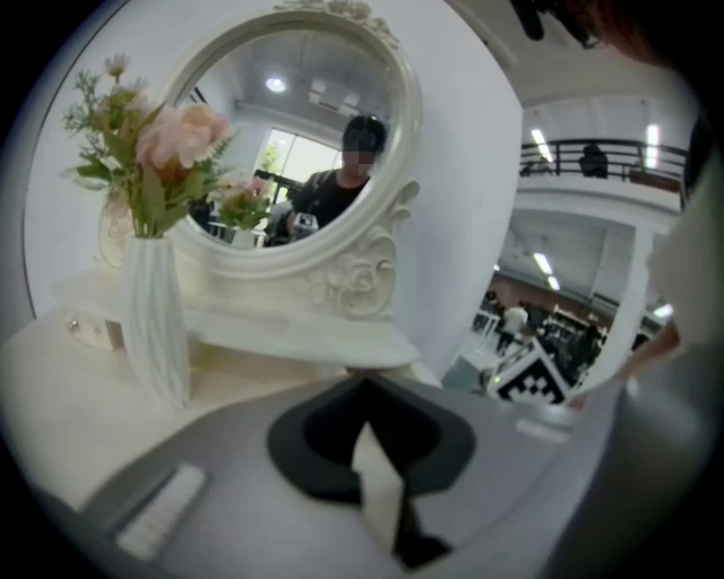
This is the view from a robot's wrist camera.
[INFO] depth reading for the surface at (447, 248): 45.5 cm
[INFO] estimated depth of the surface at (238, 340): 19.6 cm
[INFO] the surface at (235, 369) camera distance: 23.4 cm
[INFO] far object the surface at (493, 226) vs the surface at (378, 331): The surface at (493, 226)
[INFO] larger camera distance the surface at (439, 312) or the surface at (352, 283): The surface at (439, 312)
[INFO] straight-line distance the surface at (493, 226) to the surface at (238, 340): 77.6 cm
